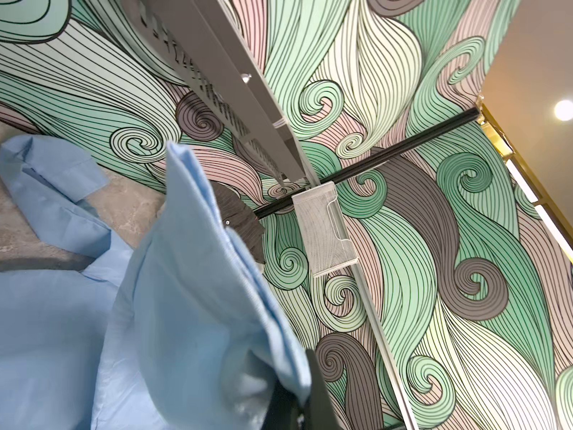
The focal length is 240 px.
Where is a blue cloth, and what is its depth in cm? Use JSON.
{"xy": [25, 356], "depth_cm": 29.3}
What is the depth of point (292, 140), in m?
0.601
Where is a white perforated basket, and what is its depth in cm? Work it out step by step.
Pixel: (331, 253)
Endpoints: (310, 189), (336, 269)
Size in the image = sqrt((336 - 310)^2 + (269 - 189)^2) = 84 px
True size: about 26.4 cm
Depth = focal length * true size / size in the image = 240 * 26.4 / 84 = 75.4 cm
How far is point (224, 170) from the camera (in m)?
0.707
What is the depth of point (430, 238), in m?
0.758
